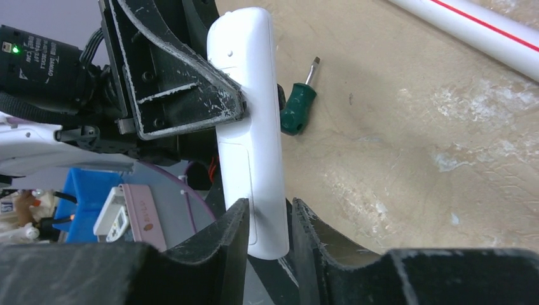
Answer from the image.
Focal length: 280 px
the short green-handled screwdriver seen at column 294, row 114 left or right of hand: right
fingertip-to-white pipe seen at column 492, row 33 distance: 20.3 cm
